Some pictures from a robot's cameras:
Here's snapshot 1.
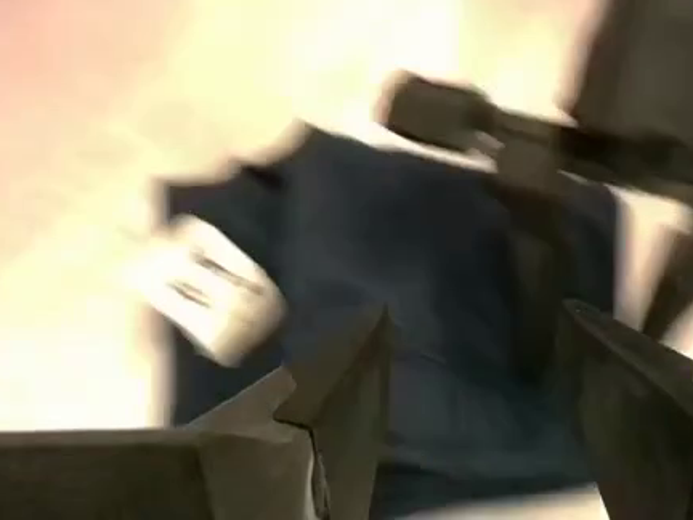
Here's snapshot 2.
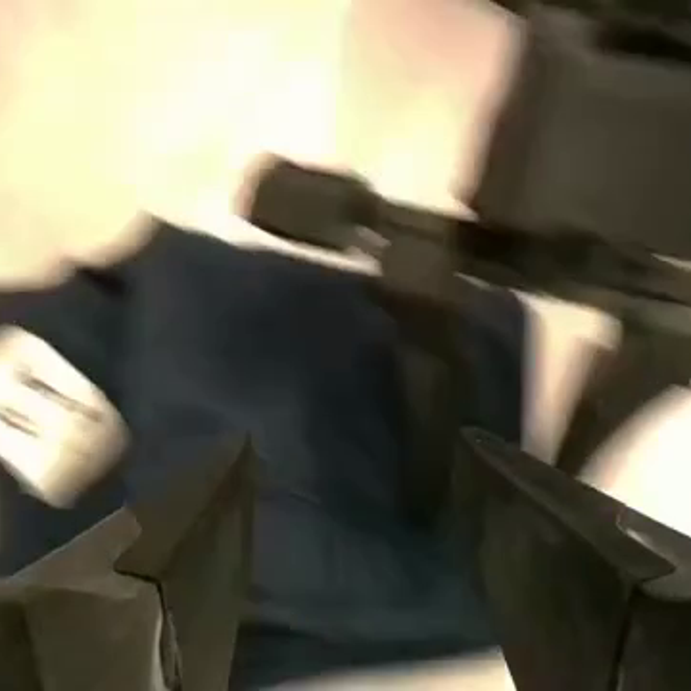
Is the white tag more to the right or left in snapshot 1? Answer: left
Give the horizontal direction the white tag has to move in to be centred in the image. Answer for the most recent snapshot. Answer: right
